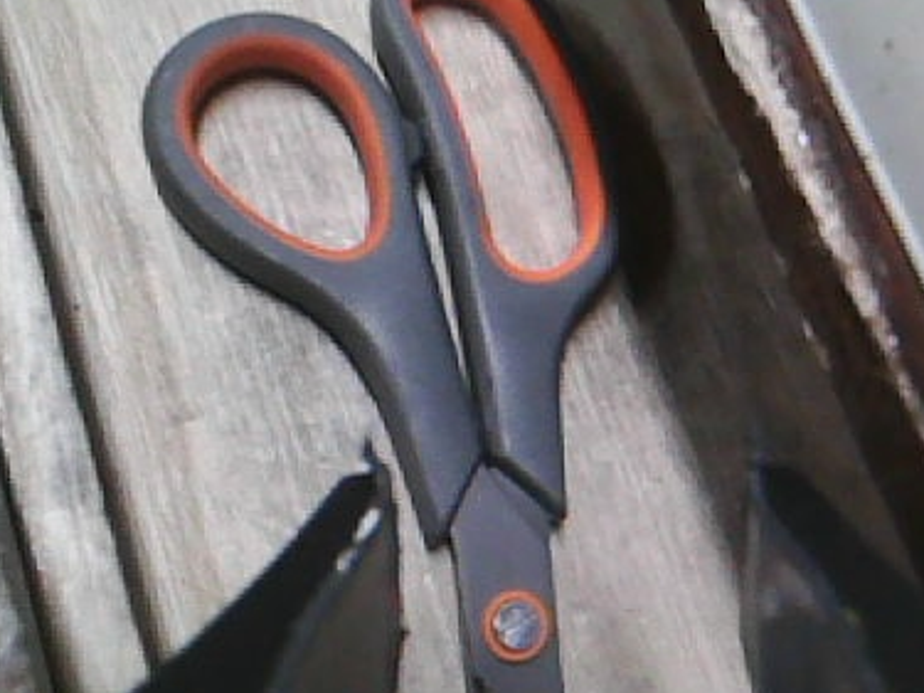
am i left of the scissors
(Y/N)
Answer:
N
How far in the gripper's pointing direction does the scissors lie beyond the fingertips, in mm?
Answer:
71 millimeters
